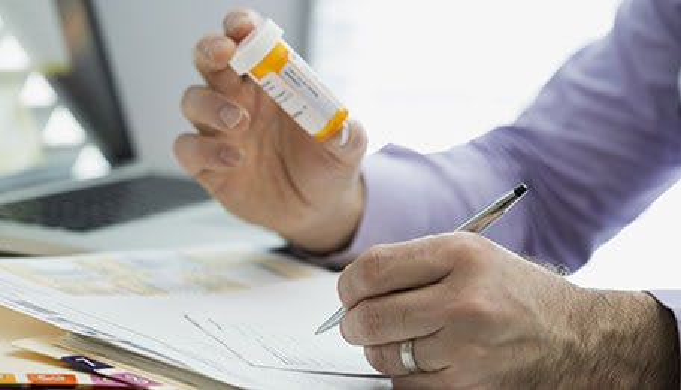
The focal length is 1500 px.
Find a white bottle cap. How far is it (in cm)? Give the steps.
Position in the image: (256, 47)
Edge pixels: (235, 69), (277, 26)
Span in the image = sqrt((277 - 235)^2 + (69 - 26)^2) = 60 px
Physical span ≈ 3.3 cm
Depth = focal length * physical span / span in the image = 1500 * 3.3 / 60 = 82.5 cm
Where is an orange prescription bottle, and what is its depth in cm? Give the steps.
Position in the image: (288, 81)
Edge pixels: (247, 36), (336, 132)
Span in the image = sqrt((336 - 247)^2 + (132 - 36)^2) = 131 px
Physical span ≈ 7.2 cm
Depth = focal length * physical span / span in the image = 1500 * 7.2 / 131 = 82.4 cm
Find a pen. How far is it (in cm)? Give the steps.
Position in the image: (466, 226)
Edge pixels: (315, 332), (526, 187)
Span in the image = sqrt((526 - 315)^2 + (332 - 187)^2) = 256 px
Physical span ≈ 12.4 cm
Depth = focal length * physical span / span in the image = 1500 * 12.4 / 256 = 72.7 cm
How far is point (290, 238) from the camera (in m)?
0.937
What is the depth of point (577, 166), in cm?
105.8
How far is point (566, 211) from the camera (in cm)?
105.2
